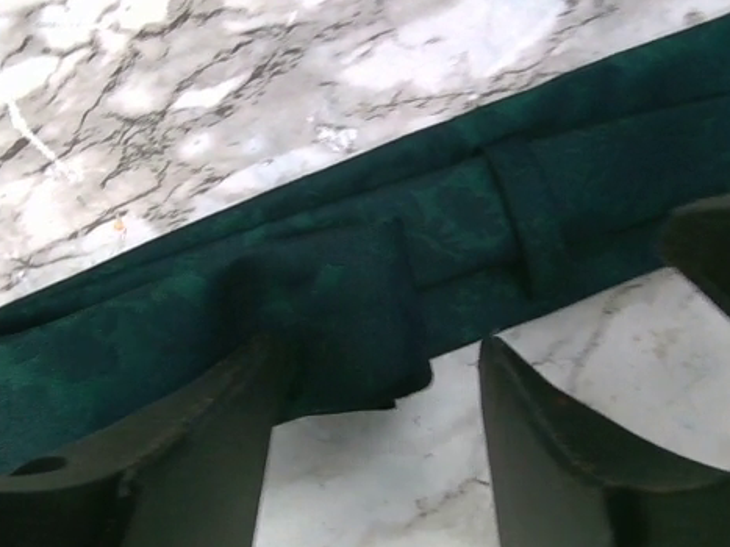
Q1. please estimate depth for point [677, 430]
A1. Point [677, 430] sits about 20.2 centimetres away.

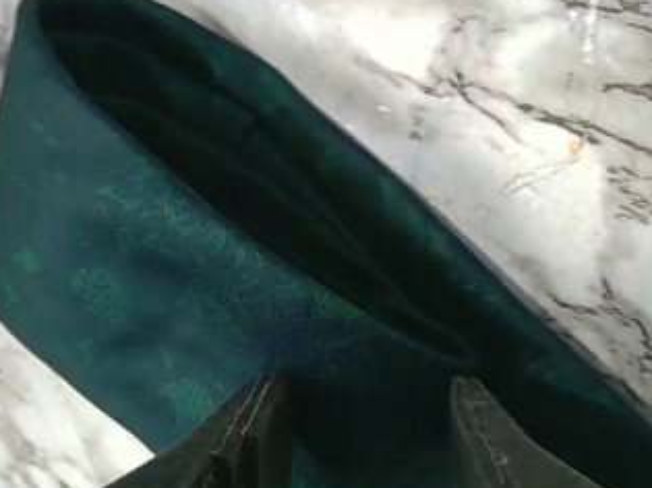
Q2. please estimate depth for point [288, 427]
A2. Point [288, 427] sits about 14.6 centimetres away.

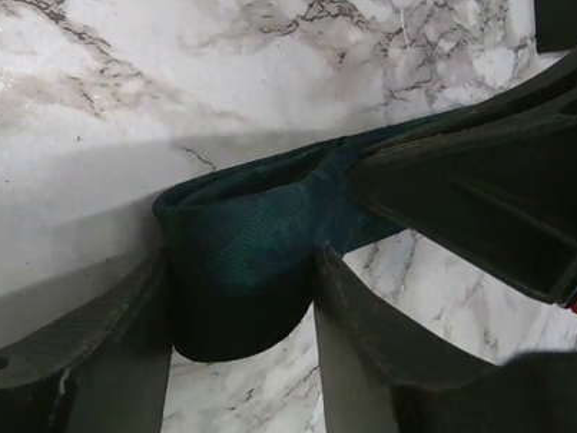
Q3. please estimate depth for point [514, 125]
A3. Point [514, 125] sits about 17.6 centimetres away.

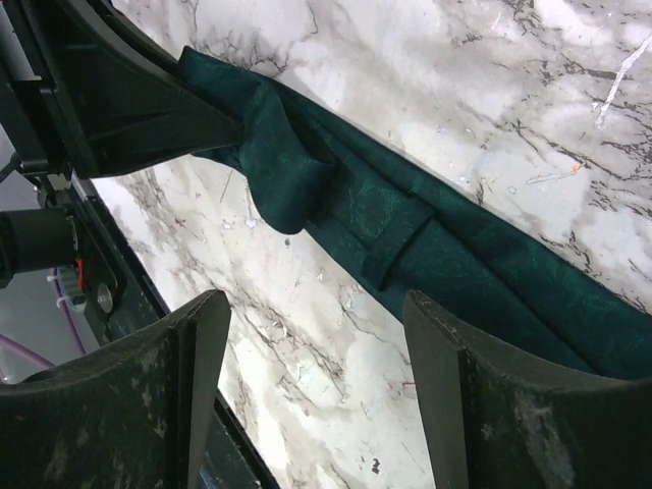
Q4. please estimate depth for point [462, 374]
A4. Point [462, 374] sits about 8.2 centimetres away.

